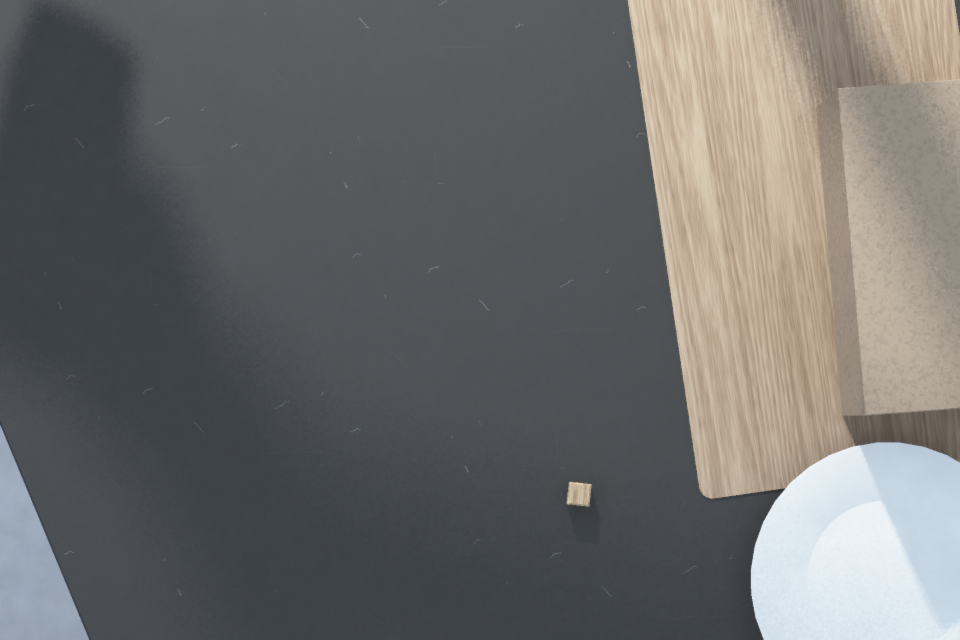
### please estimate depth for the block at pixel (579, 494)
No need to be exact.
150 cm

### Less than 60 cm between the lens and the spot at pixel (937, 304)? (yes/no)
no

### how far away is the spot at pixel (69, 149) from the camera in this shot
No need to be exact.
153 cm

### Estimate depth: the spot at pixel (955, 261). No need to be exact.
143 cm

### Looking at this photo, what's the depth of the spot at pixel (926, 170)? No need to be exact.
144 cm

